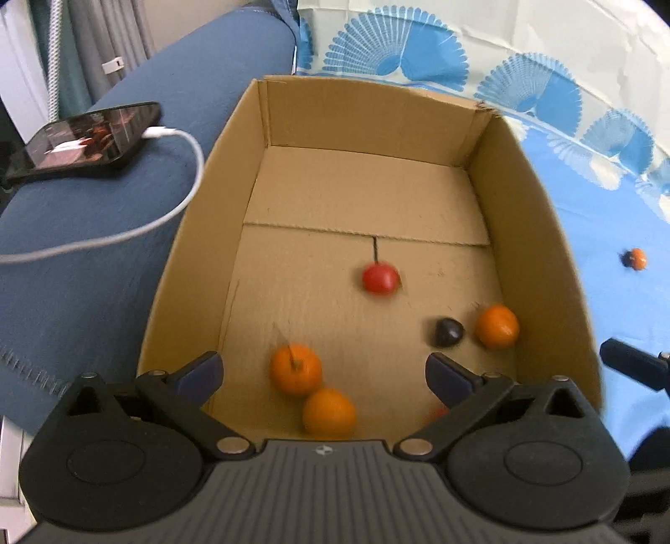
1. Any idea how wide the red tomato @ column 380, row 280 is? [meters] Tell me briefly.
Around 0.037 m across.
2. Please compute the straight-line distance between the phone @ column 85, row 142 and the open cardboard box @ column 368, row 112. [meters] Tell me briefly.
~0.294 m
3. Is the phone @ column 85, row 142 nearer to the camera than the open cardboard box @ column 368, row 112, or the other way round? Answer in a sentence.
I'd say the phone.
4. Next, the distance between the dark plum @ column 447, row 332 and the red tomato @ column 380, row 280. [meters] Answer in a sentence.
They're about 0.075 m apart.
